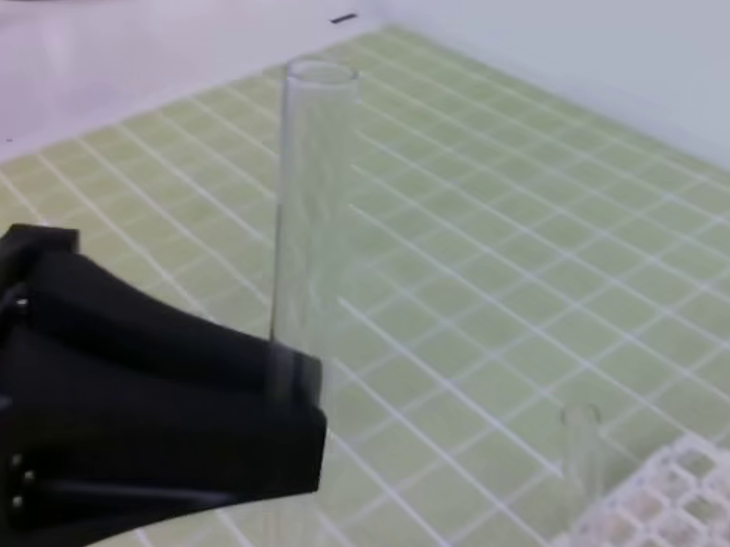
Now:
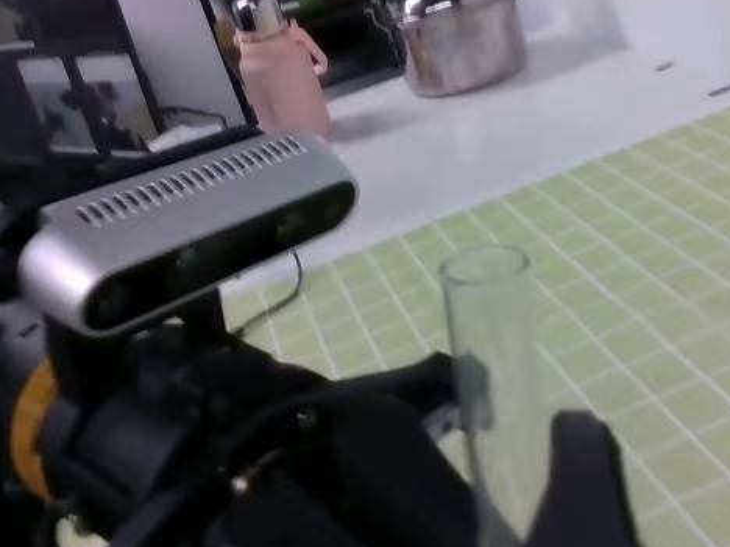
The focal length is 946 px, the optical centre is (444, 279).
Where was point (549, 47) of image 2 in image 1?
out of view
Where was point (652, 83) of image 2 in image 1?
[272, 4]
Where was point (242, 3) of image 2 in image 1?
out of view
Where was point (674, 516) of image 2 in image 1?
[348, 463]
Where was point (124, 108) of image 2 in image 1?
out of view
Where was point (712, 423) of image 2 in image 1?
[374, 363]
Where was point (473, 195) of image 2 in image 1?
[83, 119]
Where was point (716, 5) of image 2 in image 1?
out of view
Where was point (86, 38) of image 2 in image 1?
out of view
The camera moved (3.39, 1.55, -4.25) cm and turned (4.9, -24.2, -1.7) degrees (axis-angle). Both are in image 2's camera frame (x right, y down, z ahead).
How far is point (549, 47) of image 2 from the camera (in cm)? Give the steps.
In image 1: out of view, so can't triangulate
Depth: about 149.0 cm
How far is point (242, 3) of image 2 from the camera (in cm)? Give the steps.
In image 1: out of view, so can't triangulate
Depth: about 133.2 cm
